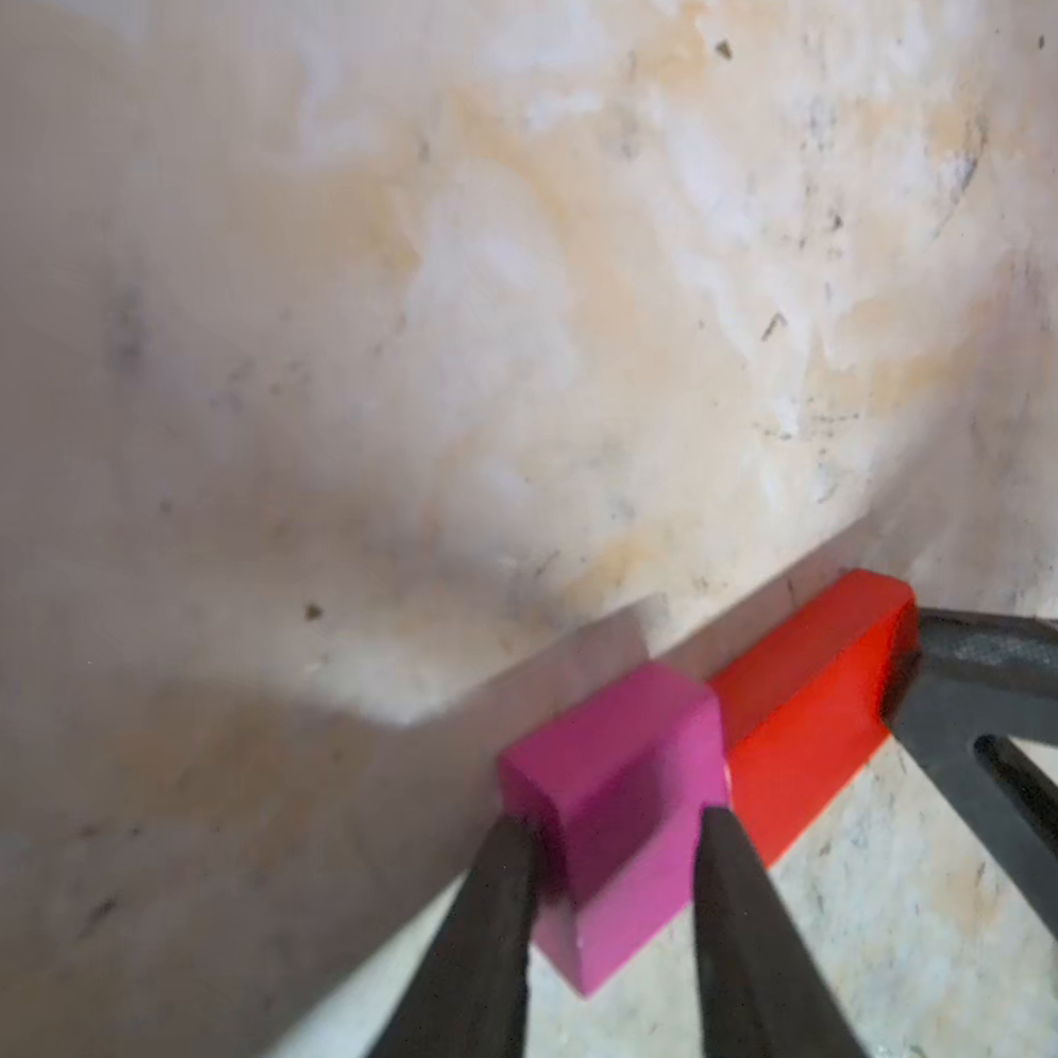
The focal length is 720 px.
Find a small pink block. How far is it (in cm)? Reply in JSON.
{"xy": [610, 779], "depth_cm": 9.5}
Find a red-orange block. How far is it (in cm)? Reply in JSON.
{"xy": [802, 691], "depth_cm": 12.7}
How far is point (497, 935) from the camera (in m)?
0.072
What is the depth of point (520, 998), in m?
0.083
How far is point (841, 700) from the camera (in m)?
0.136
